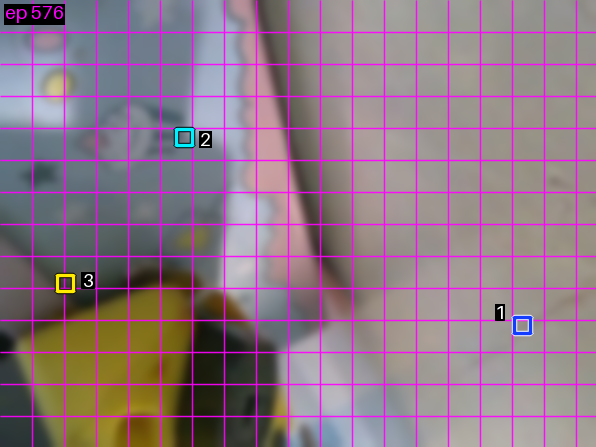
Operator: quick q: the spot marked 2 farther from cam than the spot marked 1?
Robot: yes
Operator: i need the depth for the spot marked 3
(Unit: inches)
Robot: roughly 5.5 in
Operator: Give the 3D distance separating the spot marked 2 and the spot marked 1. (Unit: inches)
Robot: roughly 2.9 in
